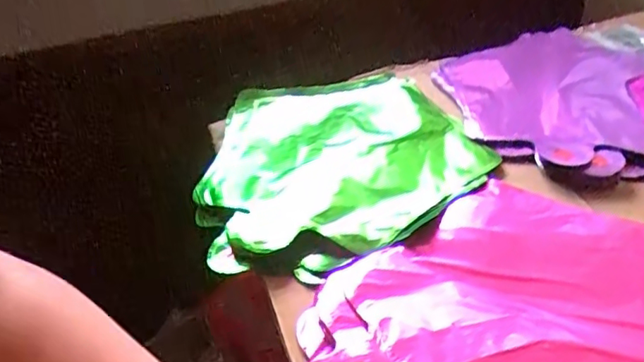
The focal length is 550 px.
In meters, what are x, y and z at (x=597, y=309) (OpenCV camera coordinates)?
(0.171, 0.079, 0.341)

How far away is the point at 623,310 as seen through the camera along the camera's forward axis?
339 millimetres

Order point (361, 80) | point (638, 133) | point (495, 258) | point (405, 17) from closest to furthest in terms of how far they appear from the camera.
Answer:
point (495, 258), point (638, 133), point (361, 80), point (405, 17)

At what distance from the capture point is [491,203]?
43.0cm

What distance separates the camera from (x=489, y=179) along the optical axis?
45.7 centimetres

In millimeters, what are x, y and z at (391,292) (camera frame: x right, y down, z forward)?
(46, 73, 362)

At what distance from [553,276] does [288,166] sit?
0.776ft

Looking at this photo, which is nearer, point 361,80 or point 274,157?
point 274,157

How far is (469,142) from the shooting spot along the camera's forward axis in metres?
0.500

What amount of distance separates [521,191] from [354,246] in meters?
0.147

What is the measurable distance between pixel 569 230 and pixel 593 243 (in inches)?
0.75

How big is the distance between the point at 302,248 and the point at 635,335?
0.223 metres

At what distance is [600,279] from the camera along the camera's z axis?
1.180ft

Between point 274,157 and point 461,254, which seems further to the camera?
point 274,157

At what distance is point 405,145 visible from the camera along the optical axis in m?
0.518

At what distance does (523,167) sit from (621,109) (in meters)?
0.130

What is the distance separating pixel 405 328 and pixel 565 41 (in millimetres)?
488

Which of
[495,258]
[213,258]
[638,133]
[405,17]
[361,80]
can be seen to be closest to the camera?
[495,258]

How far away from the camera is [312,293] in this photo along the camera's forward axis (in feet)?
1.238

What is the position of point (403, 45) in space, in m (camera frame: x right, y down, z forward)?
(0.112, -0.187, 0.762)

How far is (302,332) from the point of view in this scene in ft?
1.167

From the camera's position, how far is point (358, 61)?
0.710 m

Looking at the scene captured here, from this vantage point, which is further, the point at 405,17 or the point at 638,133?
the point at 405,17
